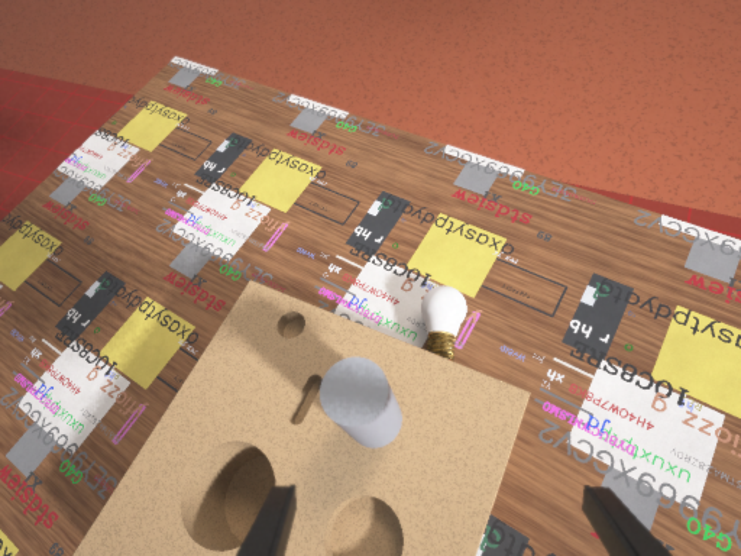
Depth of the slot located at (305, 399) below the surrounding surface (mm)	10
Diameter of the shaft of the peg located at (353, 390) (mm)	27
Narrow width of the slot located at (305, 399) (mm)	8
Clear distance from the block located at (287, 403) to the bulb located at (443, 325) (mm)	5
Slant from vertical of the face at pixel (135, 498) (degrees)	90
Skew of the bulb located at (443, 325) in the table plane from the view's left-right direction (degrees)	82
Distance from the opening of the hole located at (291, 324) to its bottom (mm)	11
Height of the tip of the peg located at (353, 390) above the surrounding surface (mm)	53
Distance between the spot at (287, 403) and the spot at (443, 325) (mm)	99
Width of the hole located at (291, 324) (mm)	16
